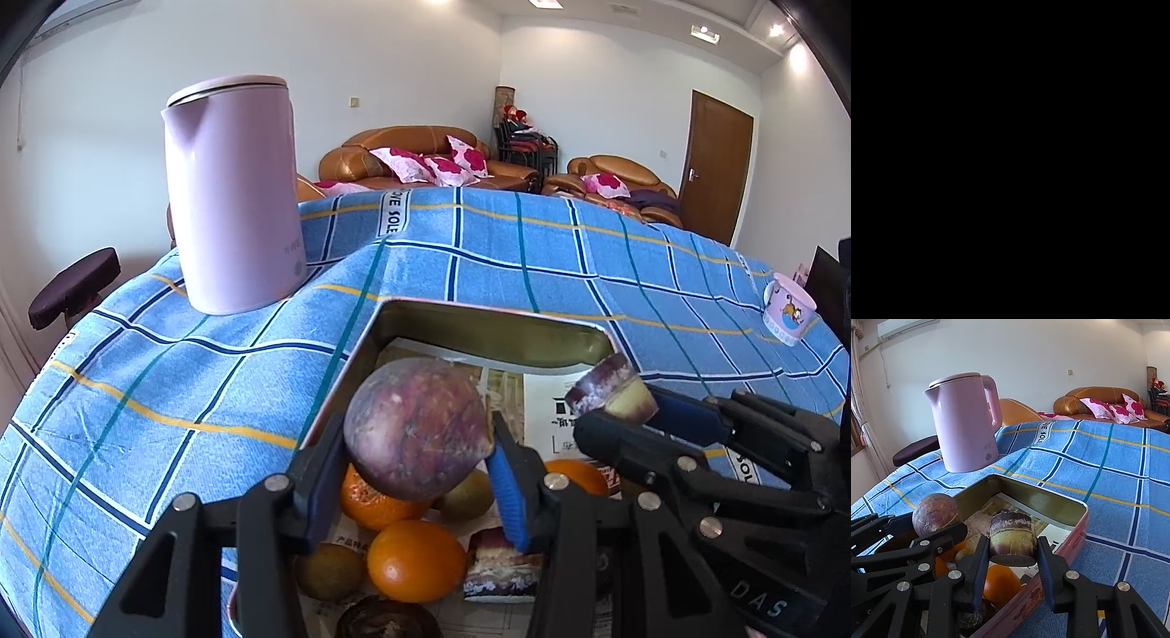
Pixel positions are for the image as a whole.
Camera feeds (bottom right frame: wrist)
Q: What distance separates the tin at (x=1038, y=496) from the spot at pixel (x=1034, y=576)?
(A) 1.1 in (B) 4.4 in (C) 2.2 in
A: B
Q: What distance is the tin at (x=1038, y=496) from the camera at?
(A) 4.5 in (B) 14.6 in (C) 8.1 in (D) 2.5 in
A: C
Q: What's the range from the camera to the spot at pixel (x=1034, y=576)?
(A) 1.3 in (B) 4.2 in (C) 1.9 in (D) 2.8 in
A: B
